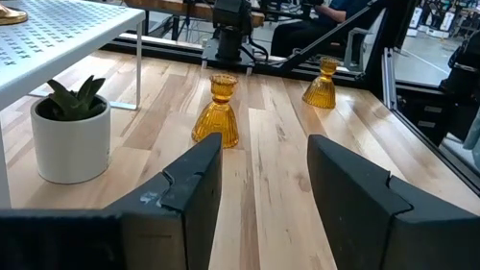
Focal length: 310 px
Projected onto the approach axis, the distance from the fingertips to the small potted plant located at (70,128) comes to 18.3 cm.
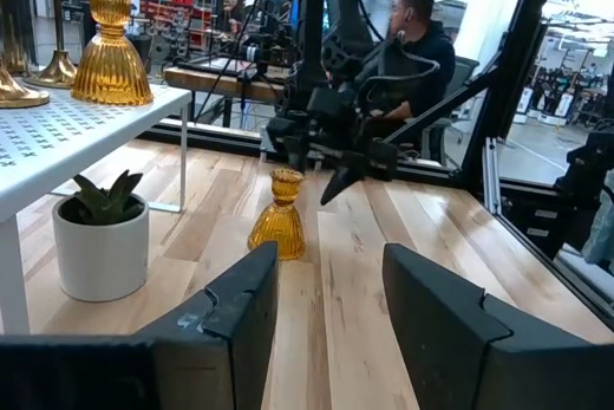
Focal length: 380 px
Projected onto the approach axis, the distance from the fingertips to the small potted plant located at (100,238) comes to 18.5 cm.
